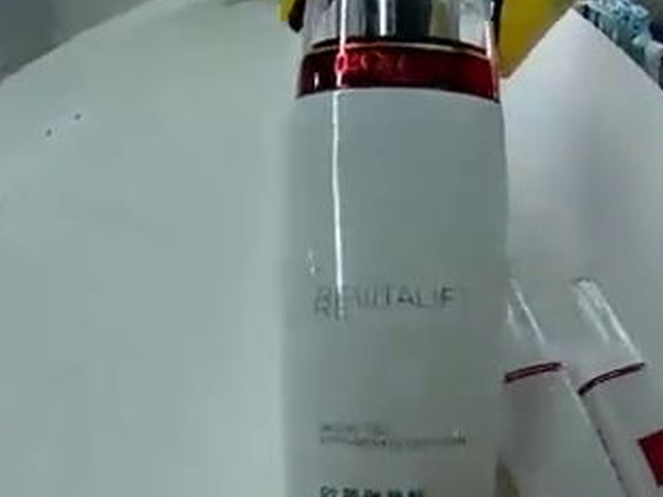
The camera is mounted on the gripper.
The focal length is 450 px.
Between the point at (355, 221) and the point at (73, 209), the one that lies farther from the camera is the point at (73, 209).
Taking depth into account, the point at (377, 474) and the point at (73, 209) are 276 mm apart.
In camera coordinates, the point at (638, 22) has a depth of 1076 mm.
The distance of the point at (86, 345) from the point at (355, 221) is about 164 mm.
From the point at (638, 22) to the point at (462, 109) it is 1574 mm.
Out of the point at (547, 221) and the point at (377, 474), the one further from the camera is the point at (547, 221).
